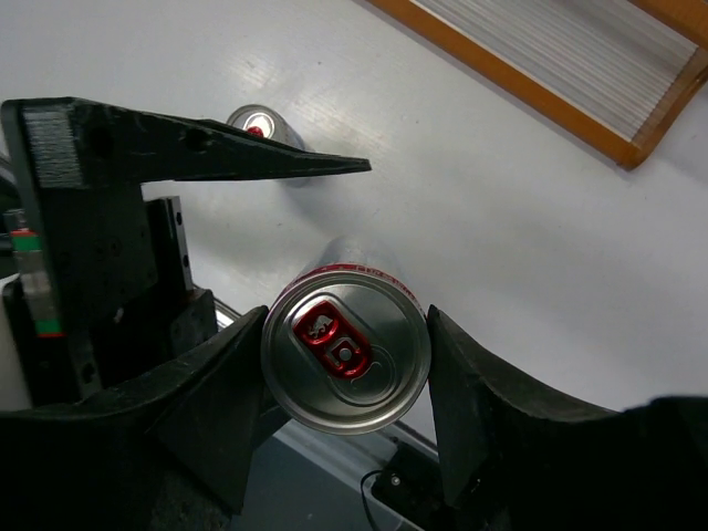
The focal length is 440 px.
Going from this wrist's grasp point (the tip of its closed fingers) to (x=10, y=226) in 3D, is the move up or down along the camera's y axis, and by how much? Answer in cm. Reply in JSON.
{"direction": "up", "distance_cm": 2.9}

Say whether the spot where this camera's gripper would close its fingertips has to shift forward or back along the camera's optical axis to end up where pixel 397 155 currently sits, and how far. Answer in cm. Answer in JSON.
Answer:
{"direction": "forward", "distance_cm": 31.6}

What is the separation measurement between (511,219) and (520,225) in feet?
0.036

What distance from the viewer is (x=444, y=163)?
0.462m

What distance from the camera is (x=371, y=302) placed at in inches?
5.01

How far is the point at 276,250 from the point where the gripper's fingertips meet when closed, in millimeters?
348

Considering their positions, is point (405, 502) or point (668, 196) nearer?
point (668, 196)

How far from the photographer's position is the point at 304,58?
46.7 centimetres

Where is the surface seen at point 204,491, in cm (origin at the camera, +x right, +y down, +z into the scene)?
(-3.2, 4.6, 8.7)

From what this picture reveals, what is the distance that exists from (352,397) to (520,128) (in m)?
0.408

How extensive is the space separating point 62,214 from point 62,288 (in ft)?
0.067

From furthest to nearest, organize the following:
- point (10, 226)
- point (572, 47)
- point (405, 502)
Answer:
point (405, 502) → point (572, 47) → point (10, 226)

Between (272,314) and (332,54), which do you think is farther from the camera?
(332,54)

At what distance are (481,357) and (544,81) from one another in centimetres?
43.8

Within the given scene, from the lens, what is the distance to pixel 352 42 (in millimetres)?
461

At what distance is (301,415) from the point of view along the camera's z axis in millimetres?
128

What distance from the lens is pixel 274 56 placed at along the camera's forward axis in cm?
46.9

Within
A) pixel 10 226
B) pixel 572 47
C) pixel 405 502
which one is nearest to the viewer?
pixel 10 226

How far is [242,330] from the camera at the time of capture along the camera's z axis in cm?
11.8

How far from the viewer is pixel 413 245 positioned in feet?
1.543

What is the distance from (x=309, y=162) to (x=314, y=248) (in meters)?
0.312

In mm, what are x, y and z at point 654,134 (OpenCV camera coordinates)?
(277, -123, 409)

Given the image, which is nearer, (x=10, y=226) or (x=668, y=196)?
(x=10, y=226)

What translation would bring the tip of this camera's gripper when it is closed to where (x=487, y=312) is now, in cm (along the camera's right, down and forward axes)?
(13.9, 3.4, 31.9)

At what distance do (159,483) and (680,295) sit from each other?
527mm

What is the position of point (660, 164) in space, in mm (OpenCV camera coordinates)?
(307, -102, 443)

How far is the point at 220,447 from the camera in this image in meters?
0.097
